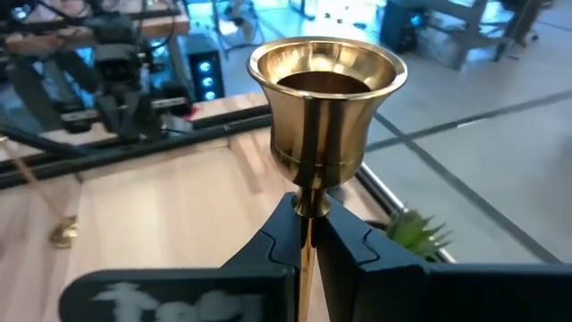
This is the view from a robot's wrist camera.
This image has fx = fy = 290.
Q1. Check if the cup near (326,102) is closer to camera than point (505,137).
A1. yes

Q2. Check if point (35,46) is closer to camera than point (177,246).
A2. no

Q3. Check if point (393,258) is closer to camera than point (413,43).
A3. yes

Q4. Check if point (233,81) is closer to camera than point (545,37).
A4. yes

